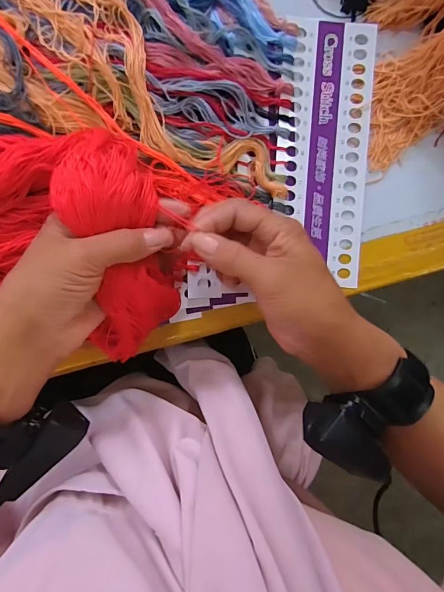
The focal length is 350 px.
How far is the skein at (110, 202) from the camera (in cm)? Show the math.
Opposite edges: (82, 132), (142, 342)
True size: about 16.1 cm
Apparent size = sqrt((142 - 82)^2 + (342 - 132)^2) = 218 px
Depth = focal length * true size / apparent size = 350 * 16.1 / 218 = 25.8 cm
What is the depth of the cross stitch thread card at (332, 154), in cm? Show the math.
Opposite edges: (359, 24), (337, 283)
True size: about 24.0 cm
Apparent size = sqrt((359 - 337)^2 + (283 - 24)^2) = 260 px
Depth = focal length * true size / apparent size = 350 * 24.0 / 260 = 32.3 cm
